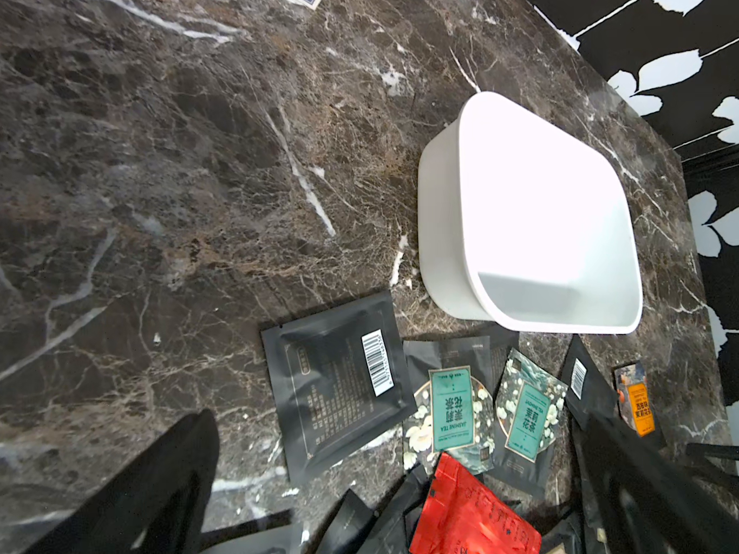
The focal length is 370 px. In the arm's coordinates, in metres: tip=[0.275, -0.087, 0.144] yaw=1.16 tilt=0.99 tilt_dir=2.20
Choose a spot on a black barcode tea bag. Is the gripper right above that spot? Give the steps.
Black barcode tea bag: pixel (340, 380)
Going straight down, the gripper lands at: (260, 398)
Error right in the image ≈ 0.044 m
Error up in the image ≈ 0.007 m
Image right, in the arm's axes = (cos(yaw), sin(yaw)) = (cos(1.16), sin(1.16)) = (0.399, 0.917)
Image up, in the arm's axes = (-sin(yaw), cos(yaw)) = (-0.917, 0.399)
Move = error right × image right + error up × image up = 0.044 × (0.399, 0.917) + 0.007 × (-0.917, 0.399) = (0.011, 0.043) m
Target = tip + move = (0.275, -0.087) + (0.011, 0.043) = (0.286, -0.044) m
Distance to move = √(0.011² + 0.043²) = 0.044 m
Lined up (within 0.02 m)? 0.044 ≥ 0.02, so no
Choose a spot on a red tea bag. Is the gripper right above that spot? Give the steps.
Red tea bag: pixel (470, 527)
Going straight down, the gripper lands at: (260, 398)
Error right in the image ≈ 0.131 m
Error up in the image ≈ -0.076 m
Image right, in the arm's axes = (cos(yaw), sin(yaw)) = (cos(1.16), sin(1.16)) = (0.399, 0.917)
Image up, in the arm's axes = (-sin(yaw), cos(yaw)) = (-0.917, 0.399)
Move = error right × image right + error up × image up = 0.131 × (0.399, 0.917) + (-0.076) × (-0.917, 0.399) = (0.122, 0.090) m
Target = tip + move = (0.275, -0.087) + (0.122, 0.090) = (0.397, 0.003) m
Distance to move = √(0.122² + 0.090²) = 0.152 m
Lined up (within 0.02 m)? 0.152 ≥ 0.02, so no
